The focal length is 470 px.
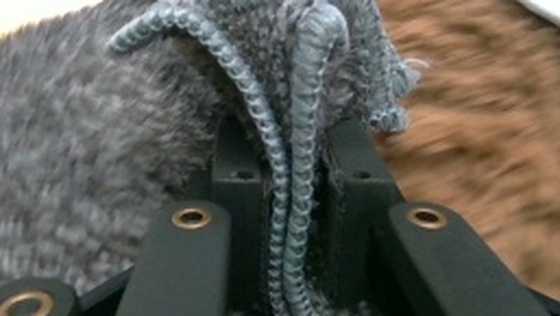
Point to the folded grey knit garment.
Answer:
[116,112]

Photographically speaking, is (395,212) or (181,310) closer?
(181,310)

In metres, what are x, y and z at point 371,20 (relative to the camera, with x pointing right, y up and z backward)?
(0.019, 0.029, -0.099)

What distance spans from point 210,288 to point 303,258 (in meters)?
0.04

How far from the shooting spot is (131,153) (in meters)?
0.11

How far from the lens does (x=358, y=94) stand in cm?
10.5

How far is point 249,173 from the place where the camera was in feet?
0.28

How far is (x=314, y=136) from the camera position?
9.1 centimetres

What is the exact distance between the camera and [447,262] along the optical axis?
0.07 metres

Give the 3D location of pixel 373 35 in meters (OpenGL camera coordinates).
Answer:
(0.020, 0.026, -0.100)

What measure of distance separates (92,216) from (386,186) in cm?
6.5

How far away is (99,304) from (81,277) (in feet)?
0.12

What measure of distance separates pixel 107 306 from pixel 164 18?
2.10 inches

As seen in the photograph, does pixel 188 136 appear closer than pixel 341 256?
No

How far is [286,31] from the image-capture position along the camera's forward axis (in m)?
0.09

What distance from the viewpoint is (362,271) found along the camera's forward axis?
87 mm

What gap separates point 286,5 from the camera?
87mm
